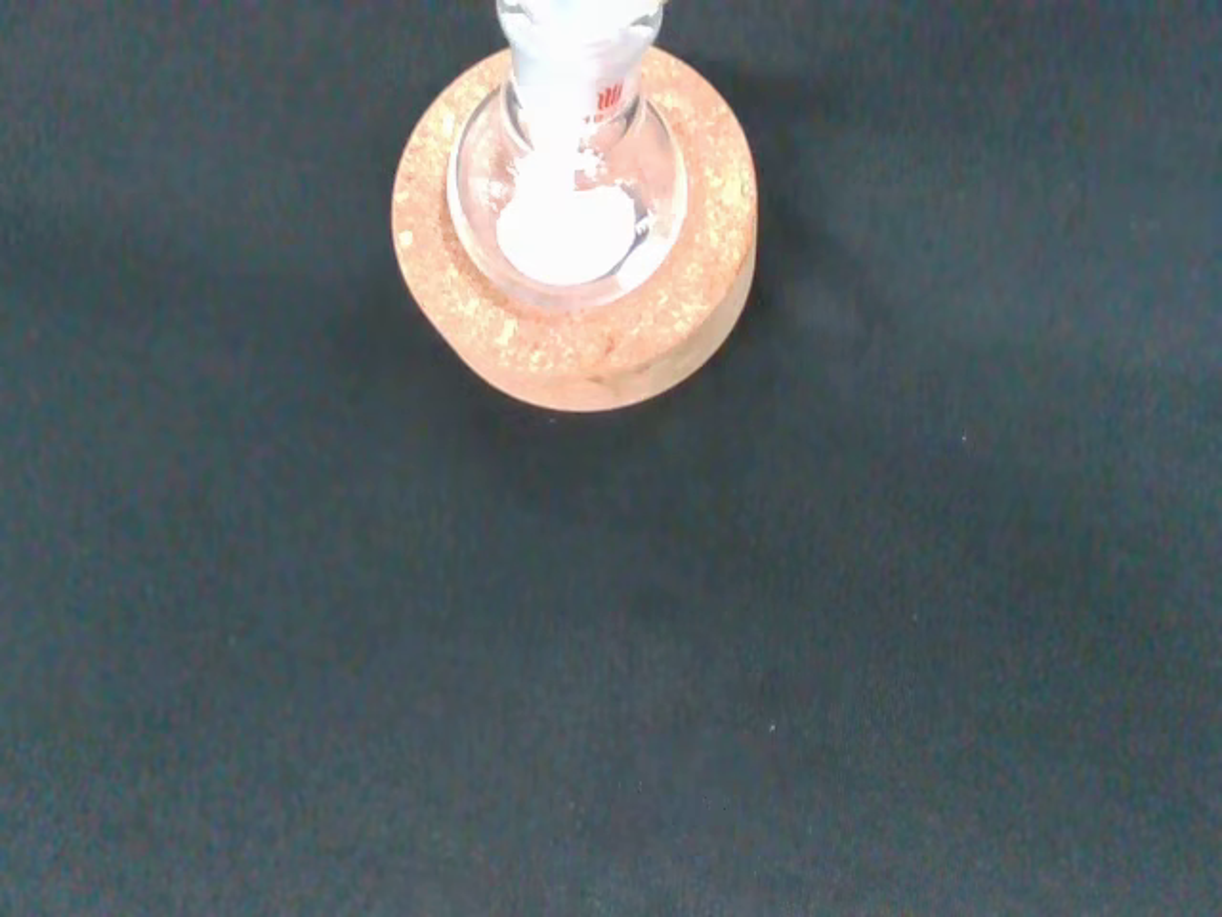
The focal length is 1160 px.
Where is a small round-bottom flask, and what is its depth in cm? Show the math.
Pixel: (566, 182)
Endpoints: (451, 155), (680, 155)
Apparent size = 680 - 451 = 229 px
True size ~ 4.7 cm
Distance from the camera = focal length * true size / apparent size = 1160 * 4.7 / 229 = 23.8 cm
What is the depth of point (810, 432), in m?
0.26
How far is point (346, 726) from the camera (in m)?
0.26
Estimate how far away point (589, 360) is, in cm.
24.0
